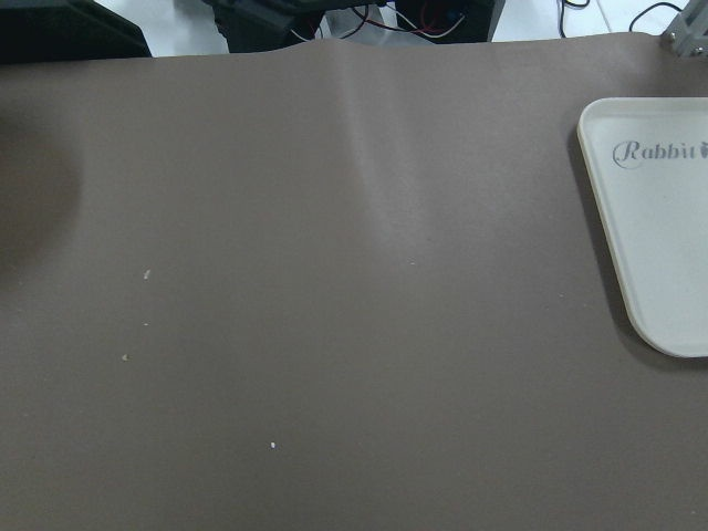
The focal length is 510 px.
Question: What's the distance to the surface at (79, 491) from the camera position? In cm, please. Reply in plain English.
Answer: Approximately 31.1 cm.

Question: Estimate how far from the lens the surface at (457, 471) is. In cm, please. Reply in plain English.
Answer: I'd say 32.5 cm.

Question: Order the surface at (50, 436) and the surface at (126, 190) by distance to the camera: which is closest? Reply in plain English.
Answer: The surface at (50, 436), by the look of it.

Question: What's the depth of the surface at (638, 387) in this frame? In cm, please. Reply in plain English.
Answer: It's roughly 35.1 cm from the lens.

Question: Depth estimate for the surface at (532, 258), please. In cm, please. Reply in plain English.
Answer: Approximately 38.6 cm.

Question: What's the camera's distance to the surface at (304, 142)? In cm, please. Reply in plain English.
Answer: That's 41.7 cm.

